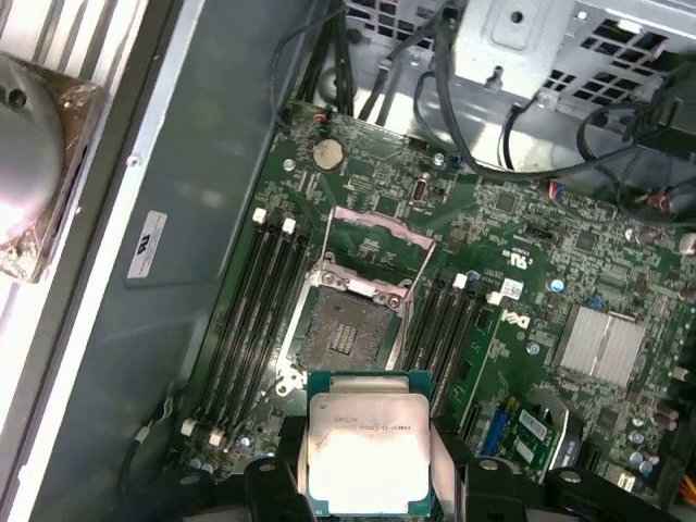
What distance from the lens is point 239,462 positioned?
294 mm

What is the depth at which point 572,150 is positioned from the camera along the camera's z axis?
0.975 ft

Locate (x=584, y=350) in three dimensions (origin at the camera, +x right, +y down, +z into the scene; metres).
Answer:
(0.152, 0.054, 0.272)

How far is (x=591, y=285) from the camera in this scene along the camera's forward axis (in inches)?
11.14

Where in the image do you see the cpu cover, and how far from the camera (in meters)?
(377, 220), 0.288 meters

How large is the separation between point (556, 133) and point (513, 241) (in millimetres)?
85

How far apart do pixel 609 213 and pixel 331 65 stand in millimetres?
216

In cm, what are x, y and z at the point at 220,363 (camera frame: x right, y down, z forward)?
(-8.6, 6.7, 29.5)

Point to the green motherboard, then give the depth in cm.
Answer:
(511, 234), 28.6 cm

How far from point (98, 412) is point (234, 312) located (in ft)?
0.358

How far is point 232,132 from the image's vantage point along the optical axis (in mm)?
233

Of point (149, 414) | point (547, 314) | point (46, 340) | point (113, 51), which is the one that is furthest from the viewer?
point (113, 51)

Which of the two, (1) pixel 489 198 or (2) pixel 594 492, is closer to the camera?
(2) pixel 594 492

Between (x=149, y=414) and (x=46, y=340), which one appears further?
(x=149, y=414)

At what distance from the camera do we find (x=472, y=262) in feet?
0.944

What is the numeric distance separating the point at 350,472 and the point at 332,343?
5.40 inches

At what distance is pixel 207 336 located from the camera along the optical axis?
29.6cm

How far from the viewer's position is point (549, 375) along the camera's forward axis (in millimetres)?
284

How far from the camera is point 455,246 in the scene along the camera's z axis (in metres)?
0.288
